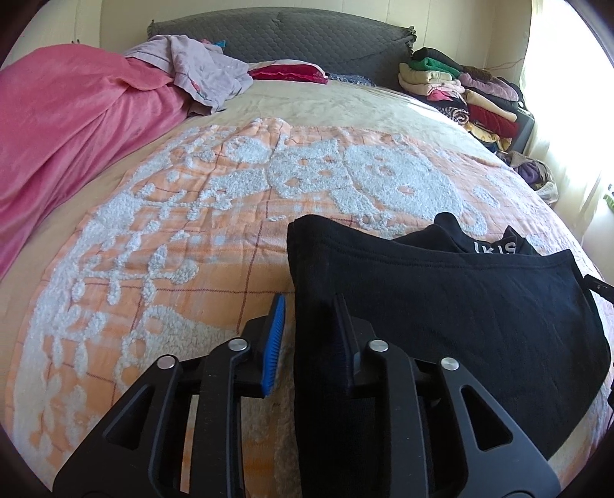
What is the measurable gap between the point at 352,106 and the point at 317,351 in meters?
0.772

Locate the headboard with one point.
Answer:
(288, 34)

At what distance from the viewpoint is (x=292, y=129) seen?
417mm

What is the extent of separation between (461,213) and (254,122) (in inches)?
14.02

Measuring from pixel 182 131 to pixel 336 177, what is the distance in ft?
1.157

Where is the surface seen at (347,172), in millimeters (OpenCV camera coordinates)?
(53, -93, 296)

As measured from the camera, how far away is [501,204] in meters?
0.319

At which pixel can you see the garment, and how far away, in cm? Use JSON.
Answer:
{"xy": [460, 306], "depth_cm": 13.2}

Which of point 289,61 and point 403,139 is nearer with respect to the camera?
point 403,139

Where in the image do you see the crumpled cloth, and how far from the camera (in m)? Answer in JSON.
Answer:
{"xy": [203, 72], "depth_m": 0.525}

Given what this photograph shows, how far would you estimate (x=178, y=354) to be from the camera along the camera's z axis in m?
0.117

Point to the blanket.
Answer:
[69,126]

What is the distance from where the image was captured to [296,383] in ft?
0.316

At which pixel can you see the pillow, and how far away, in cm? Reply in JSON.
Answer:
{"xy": [291, 71], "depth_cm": 107.9}

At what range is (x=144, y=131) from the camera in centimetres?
36.2

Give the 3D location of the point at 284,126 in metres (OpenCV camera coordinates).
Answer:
(-0.040, -0.215, 0.393)

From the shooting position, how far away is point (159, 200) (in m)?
0.222

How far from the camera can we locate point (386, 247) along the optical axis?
155mm

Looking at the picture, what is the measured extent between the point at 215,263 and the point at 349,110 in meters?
0.633

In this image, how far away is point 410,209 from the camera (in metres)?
0.253

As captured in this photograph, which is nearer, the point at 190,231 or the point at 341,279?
the point at 341,279
